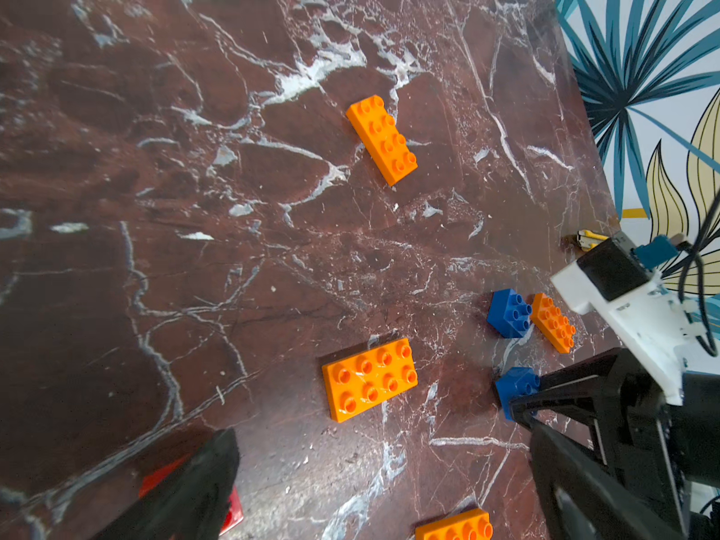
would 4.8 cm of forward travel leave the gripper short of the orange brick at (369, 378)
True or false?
True.

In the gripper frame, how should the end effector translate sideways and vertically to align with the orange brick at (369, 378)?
To line the gripper up with the orange brick at (369, 378) in its own frame, it should move 0.8 cm to the left and 5.9 cm down.

